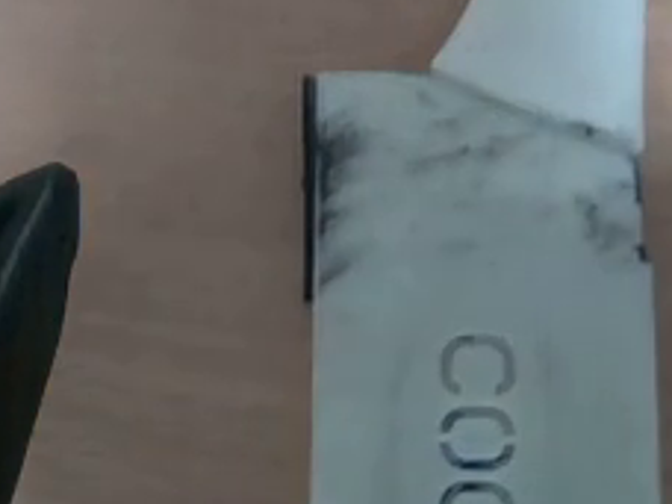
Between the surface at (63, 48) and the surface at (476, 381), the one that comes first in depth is the surface at (476, 381).
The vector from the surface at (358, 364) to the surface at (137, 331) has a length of 0.039m.
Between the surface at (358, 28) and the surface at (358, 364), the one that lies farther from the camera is the surface at (358, 28).
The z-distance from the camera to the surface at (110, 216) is 0.150m.
